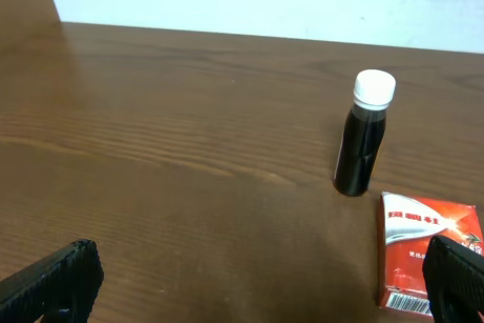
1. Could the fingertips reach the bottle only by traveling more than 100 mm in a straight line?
yes
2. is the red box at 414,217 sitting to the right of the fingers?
yes
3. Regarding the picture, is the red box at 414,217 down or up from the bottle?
down
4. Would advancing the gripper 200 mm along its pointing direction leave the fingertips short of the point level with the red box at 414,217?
no
